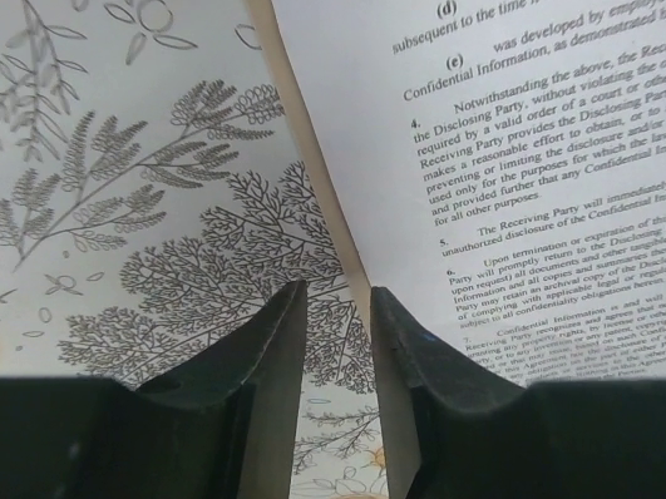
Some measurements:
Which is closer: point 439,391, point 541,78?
Point 439,391 is nearer.
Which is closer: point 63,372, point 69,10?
Point 69,10 is nearer.
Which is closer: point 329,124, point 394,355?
Point 394,355 is nearer.
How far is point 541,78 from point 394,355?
Straight line: 3.3 inches.
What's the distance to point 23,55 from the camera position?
The depth is 4.9 inches.
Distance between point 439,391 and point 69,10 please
roughly 4.8 inches
